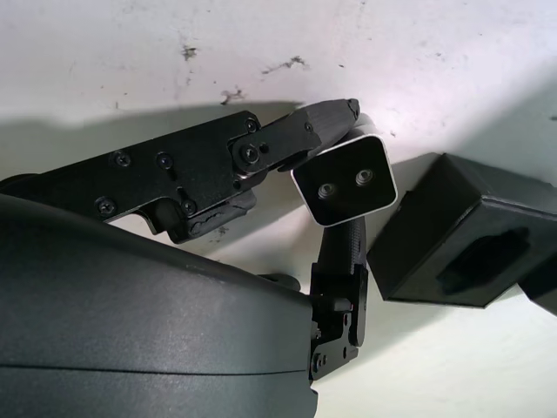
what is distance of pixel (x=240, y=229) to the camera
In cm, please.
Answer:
20.2 centimetres
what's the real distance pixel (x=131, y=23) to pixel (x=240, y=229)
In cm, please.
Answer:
11.6 centimetres
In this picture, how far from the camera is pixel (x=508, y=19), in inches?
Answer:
5.6 inches
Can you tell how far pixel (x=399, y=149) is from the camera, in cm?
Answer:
17.9 centimetres
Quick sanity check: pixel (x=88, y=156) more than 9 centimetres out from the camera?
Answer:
yep
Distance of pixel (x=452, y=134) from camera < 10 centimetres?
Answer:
nope
